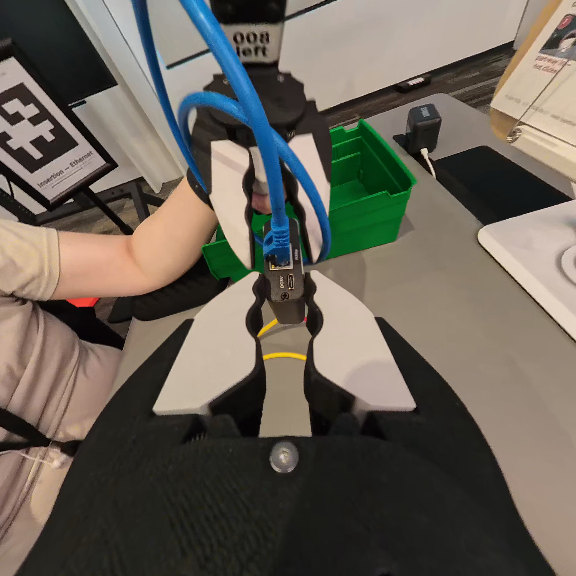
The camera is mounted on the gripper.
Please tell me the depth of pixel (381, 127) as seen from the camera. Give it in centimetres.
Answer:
58 centimetres
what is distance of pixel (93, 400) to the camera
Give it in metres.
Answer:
0.38 metres
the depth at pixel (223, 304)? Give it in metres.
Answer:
0.10 metres
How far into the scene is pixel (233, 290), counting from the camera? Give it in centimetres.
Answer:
11 centimetres
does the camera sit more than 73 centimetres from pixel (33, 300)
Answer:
nope
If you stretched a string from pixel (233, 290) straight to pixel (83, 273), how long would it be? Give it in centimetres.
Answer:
37 centimetres
